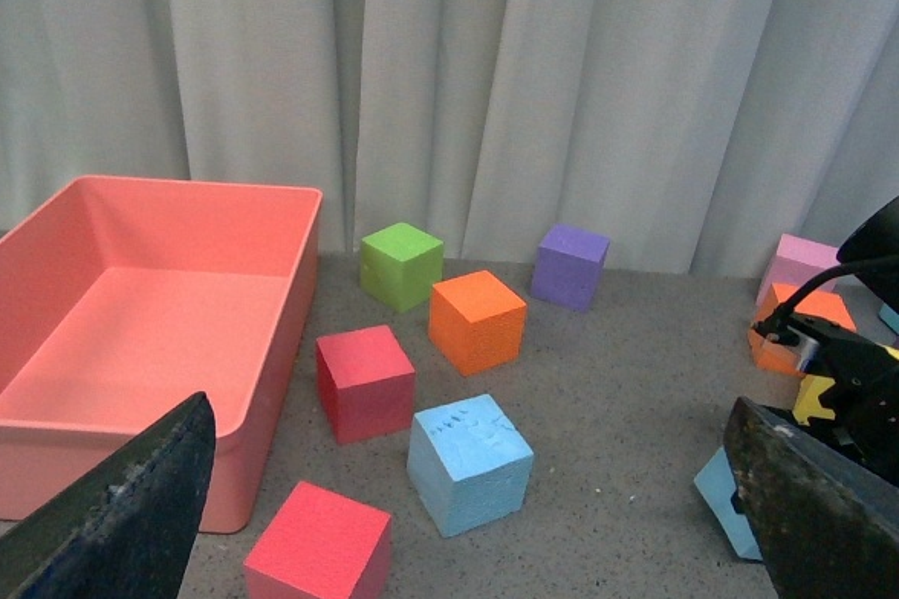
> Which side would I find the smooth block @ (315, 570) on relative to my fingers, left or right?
left
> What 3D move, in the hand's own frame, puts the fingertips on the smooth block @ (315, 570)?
left by 5.8 cm; down by 20.8 cm; forward by 12.4 cm
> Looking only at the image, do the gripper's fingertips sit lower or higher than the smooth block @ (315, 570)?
higher
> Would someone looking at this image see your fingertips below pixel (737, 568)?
no
